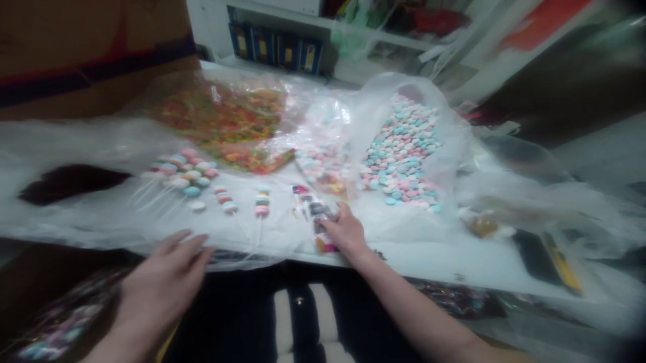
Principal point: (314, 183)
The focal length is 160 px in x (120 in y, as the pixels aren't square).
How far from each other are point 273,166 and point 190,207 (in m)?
0.23

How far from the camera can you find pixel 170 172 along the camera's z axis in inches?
14.01

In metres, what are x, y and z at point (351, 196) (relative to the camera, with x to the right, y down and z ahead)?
(0.097, 0.046, 0.420)

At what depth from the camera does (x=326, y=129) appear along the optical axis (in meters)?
0.48

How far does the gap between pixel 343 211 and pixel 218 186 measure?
318mm

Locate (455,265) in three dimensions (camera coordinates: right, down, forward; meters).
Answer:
(0.333, 0.255, 0.374)

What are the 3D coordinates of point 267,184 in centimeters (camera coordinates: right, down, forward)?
(-12.2, 0.4, 42.6)

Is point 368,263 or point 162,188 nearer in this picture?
point 368,263

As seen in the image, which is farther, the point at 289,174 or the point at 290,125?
the point at 290,125

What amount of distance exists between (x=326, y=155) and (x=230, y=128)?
1.174 ft

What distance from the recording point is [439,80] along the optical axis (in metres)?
0.94

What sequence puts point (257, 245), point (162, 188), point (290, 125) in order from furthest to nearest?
point (290, 125) > point (162, 188) > point (257, 245)

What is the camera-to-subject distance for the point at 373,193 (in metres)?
0.47

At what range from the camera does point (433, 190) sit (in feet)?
1.57

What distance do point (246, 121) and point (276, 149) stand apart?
237 millimetres

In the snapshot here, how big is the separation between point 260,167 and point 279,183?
76mm

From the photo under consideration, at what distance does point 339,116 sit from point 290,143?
162 mm

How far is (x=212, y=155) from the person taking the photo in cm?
43.0

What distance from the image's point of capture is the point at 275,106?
1.808 feet

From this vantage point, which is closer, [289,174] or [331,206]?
[331,206]

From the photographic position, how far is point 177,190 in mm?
366

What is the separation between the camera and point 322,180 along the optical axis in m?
0.44

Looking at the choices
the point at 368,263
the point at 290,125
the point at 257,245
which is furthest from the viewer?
the point at 290,125
